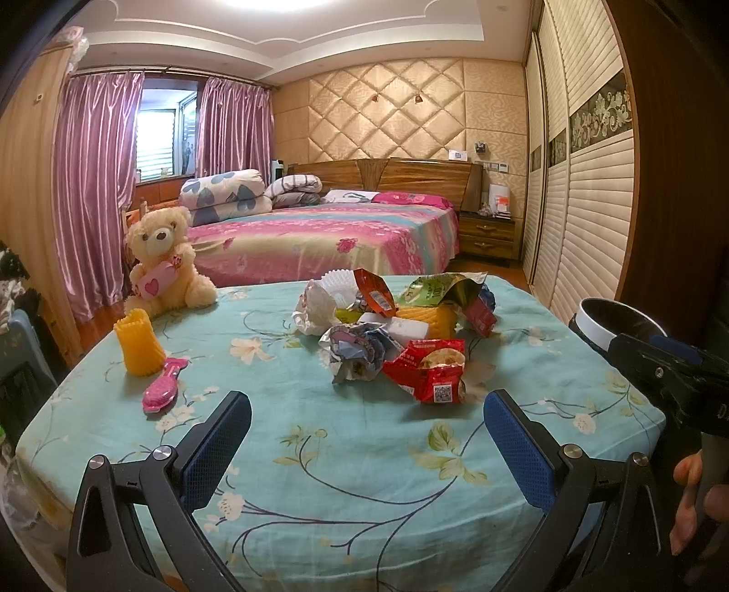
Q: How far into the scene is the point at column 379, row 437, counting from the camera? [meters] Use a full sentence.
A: The range from the camera to the point at column 379, row 437 is 0.22 meters.
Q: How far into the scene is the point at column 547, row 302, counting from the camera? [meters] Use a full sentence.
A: The range from the camera to the point at column 547, row 302 is 1.21 meters.
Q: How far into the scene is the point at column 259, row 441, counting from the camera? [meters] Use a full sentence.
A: The range from the camera to the point at column 259, row 441 is 0.21 meters.
